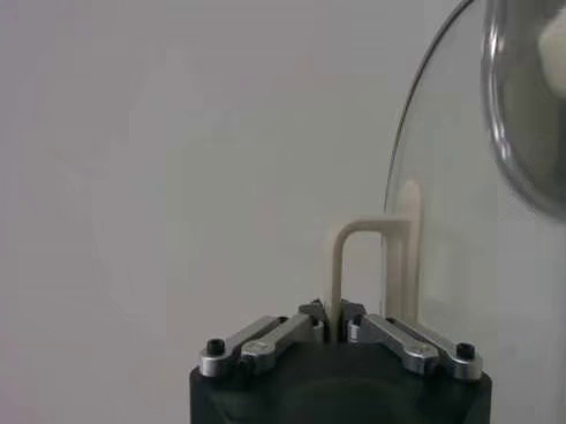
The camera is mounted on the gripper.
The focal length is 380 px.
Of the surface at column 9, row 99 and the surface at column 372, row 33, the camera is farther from the surface at column 9, row 99.
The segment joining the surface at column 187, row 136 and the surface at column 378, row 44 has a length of 0.303 metres.
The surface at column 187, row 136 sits 0.568 metres from the camera.
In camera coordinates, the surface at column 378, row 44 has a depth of 0.520 metres.
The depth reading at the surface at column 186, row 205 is 0.570 metres.
